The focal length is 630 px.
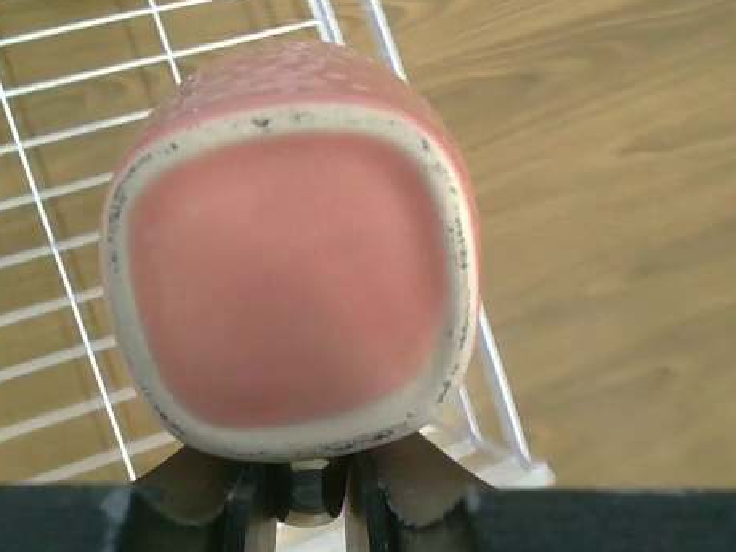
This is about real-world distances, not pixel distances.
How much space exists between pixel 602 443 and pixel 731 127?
23.7 cm

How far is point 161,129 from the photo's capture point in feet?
0.269

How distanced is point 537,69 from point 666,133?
10.0cm

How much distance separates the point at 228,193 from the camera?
0.081m

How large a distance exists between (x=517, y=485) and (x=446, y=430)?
127 millimetres

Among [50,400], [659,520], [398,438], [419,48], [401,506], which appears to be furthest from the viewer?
[419,48]

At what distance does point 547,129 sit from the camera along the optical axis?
1.369ft

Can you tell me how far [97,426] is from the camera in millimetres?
324

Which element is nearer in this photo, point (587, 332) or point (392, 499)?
point (392, 499)

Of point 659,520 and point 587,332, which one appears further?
point 587,332

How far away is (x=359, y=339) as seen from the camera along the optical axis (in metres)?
0.087

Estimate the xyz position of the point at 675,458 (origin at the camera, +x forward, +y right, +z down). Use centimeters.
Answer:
(41.6, 20.0, 11.9)

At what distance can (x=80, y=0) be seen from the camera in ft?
1.149

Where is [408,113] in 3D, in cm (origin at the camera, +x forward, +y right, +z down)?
(8.3, 0.5, -2.1)

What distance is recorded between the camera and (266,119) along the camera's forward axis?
0.080 meters

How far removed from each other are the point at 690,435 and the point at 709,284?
0.332ft

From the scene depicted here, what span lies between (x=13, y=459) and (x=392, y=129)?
32.1 cm

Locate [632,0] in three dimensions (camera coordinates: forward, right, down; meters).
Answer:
(0.445, 0.178, -0.186)

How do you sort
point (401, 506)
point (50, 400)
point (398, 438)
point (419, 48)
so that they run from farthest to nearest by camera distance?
point (419, 48) > point (50, 400) > point (398, 438) > point (401, 506)

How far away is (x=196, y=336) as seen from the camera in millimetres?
84

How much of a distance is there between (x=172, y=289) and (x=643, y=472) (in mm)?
404

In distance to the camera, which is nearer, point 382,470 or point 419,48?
point 382,470

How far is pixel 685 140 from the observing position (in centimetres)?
44.3
